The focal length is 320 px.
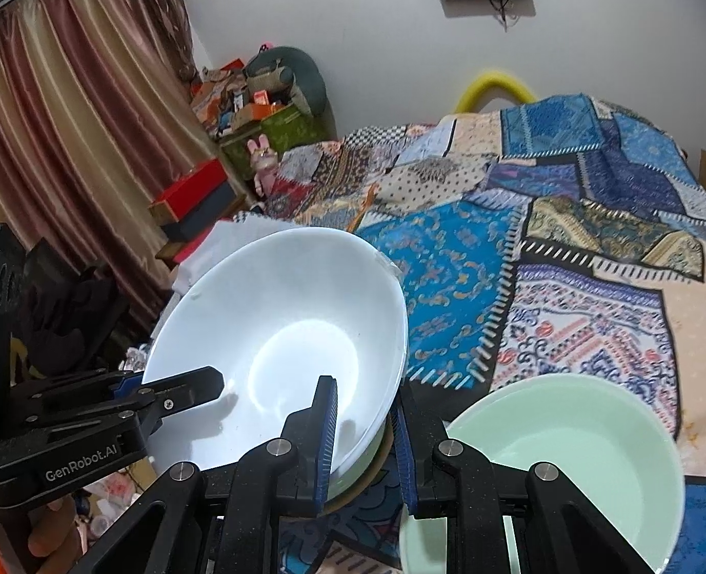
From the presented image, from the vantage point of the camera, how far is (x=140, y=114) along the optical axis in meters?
1.212

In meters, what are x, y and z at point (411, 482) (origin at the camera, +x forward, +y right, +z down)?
(0.067, 0.014, 0.048)

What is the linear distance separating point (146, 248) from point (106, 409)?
1581 millimetres

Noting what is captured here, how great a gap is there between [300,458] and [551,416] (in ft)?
0.586

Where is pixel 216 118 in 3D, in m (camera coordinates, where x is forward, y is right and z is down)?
(1.466, -0.752, -0.945)

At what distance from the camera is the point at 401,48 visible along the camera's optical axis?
120.7 centimetres

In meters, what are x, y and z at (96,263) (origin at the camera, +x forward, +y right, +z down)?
(1.004, -1.073, -0.124)

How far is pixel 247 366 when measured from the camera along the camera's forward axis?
183 millimetres

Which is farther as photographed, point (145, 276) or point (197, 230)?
point (145, 276)

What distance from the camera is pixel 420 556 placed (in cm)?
13.1

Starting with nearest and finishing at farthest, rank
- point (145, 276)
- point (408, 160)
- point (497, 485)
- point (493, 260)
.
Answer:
1. point (497, 485)
2. point (493, 260)
3. point (408, 160)
4. point (145, 276)

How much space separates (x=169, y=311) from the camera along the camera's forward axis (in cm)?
80.8

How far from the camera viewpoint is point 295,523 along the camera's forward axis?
18.7 cm

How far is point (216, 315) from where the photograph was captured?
18.5 centimetres

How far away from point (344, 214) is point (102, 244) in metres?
1.262

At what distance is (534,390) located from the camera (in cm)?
17.8

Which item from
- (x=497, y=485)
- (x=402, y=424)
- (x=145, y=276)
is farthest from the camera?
(x=145, y=276)

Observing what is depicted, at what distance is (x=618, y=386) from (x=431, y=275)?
219 mm

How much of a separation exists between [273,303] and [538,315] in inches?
8.42

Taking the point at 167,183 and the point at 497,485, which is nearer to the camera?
the point at 497,485

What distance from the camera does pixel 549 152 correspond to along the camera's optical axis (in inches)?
21.80

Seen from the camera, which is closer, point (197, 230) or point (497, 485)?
point (497, 485)

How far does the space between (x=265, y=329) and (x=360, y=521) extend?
149mm
